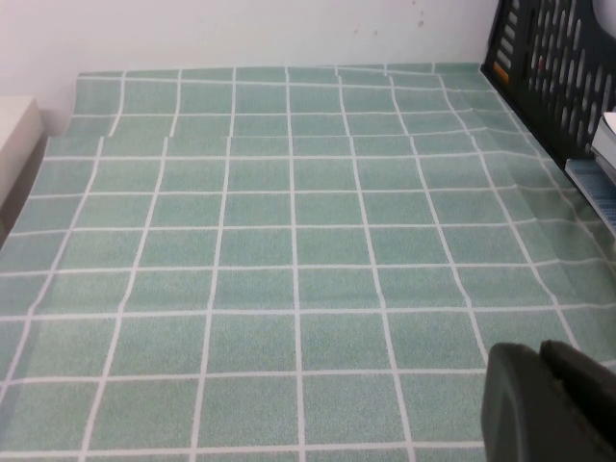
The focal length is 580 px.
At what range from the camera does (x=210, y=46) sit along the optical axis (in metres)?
0.574

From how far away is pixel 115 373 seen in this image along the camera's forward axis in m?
0.304

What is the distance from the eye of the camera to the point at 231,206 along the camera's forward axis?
424mm

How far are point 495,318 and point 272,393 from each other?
0.137 m

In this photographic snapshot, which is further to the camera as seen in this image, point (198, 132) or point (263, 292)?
point (198, 132)

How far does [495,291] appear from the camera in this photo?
0.359 m

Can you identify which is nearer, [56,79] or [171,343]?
[171,343]

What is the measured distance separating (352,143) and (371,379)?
0.245 m

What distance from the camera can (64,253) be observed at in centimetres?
37.9

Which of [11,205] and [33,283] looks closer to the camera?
[33,283]

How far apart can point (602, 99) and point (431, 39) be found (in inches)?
8.90

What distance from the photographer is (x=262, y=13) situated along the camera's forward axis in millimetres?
559

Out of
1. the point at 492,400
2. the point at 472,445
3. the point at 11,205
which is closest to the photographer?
the point at 492,400

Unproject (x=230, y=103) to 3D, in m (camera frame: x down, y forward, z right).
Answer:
(-0.124, 0.544, -0.074)

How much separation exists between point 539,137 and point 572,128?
0.158 feet

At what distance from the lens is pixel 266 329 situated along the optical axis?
33.1 centimetres

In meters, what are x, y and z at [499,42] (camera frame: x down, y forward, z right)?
(-0.191, 0.579, 0.185)

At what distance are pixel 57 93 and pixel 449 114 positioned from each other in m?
0.381

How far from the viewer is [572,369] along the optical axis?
10.0 centimetres

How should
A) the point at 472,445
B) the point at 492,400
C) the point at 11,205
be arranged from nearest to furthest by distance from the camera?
1. the point at 492,400
2. the point at 472,445
3. the point at 11,205

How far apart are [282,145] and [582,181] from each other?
9.40 inches

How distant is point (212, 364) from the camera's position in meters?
0.310

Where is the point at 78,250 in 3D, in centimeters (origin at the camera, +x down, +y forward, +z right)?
(0.9, 38.2, -15.0)
